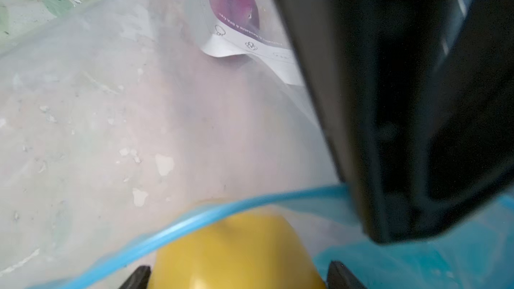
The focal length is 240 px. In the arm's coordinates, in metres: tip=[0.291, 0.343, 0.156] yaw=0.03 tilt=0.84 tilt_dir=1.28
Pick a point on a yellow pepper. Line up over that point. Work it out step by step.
Yellow pepper: pixel (236, 284)
Spot straight below the gripper: (233, 275)
Gap right in the image ≈ -0.009 m
Gap up in the image ≈ 0.003 m
Image right, in the arm's axes = (cos(yaw), sin(yaw)) = (cos(0.03), sin(0.03)) = (1.000, 0.030)
Image up, in the arm's axes = (-sin(yaw), cos(yaw)) = (-0.030, 1.000)
Move = gap right · image right + gap up · image up = -0.009 · (1.000, 0.030) + 0.003 · (-0.030, 1.000) = (-0.009, 0.003) m
Goal = tip + move = (0.291, 0.343) + (-0.009, 0.003) = (0.282, 0.346) m
Distance to move = √((-0.009)² + 0.003²) = 0.009 m
Lined up before moving (within 0.02 m)? 0.009 < 0.02, so yes
